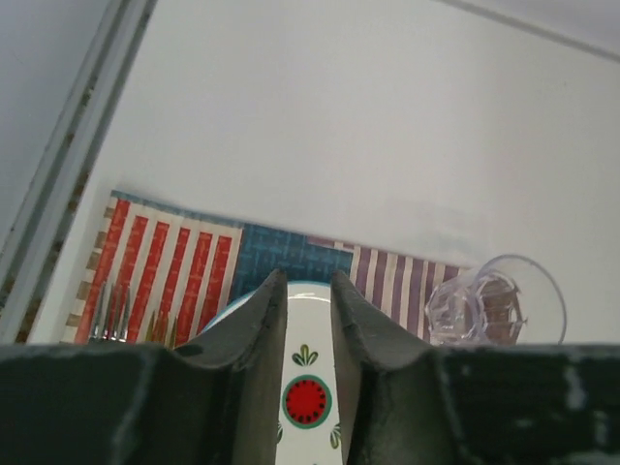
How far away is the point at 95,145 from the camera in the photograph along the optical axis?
35.2 centimetres

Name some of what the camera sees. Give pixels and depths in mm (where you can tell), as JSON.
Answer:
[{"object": "fork tines", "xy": [111, 310], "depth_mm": 300}, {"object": "glass", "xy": [494, 301]}, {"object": "plate", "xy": [308, 321], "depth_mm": 330}, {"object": "mat", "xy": [185, 256], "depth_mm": 331}]

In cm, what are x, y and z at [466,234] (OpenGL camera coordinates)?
(16.4, -0.2, -40.2)

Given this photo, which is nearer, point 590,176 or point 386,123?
point 386,123

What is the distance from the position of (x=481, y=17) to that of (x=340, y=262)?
403 millimetres

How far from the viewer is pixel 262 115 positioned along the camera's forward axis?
38.8 cm

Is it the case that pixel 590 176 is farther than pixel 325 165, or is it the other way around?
pixel 590 176

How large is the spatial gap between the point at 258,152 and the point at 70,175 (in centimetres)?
17.9

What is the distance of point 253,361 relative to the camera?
0.063 m

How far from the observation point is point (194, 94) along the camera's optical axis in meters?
0.379

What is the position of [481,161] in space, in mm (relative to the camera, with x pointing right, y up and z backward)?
(196, 84, -435)

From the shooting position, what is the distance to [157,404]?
0.104ft

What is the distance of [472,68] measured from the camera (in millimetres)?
473

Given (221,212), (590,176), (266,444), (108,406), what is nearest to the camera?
(108,406)

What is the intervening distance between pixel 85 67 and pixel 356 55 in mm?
301

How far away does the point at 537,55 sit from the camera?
508 mm

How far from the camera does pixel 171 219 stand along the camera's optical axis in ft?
1.098

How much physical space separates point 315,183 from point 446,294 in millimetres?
163
